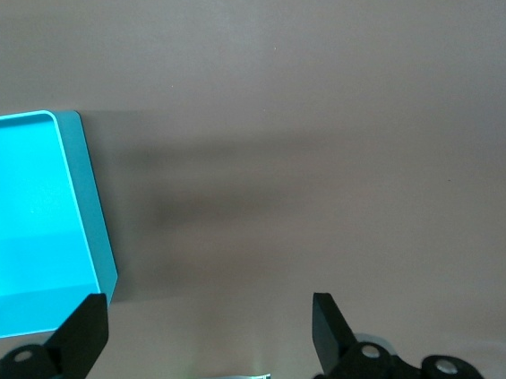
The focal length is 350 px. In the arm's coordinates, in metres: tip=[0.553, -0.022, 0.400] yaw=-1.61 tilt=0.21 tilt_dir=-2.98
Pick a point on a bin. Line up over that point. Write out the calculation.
Bin: at (78, 174)
Spot straight below the gripper: (215, 134)
Error right in the image ≈ -0.191 m
Error up in the image ≈ -0.036 m
Image right, in the arm's axes = (cos(yaw), sin(yaw)) = (cos(-1.61), sin(-1.61)) = (-0.039, -0.999)
Image up, in the arm's axes = (-sin(yaw), cos(yaw)) = (0.999, -0.039)
Move = error right · image right + error up · image up = -0.191 · (-0.039, -0.999) + (-0.036) · (0.999, -0.039) = (-0.029, 0.192) m
New position = tip + move = (0.553, -0.022) + (-0.029, 0.192) = (0.524, 0.170) m
Length of the move = √((-0.029)² + 0.192²) = 0.194 m
Lined up already (within 0.02 m)? 0.194 ≥ 0.02, so no
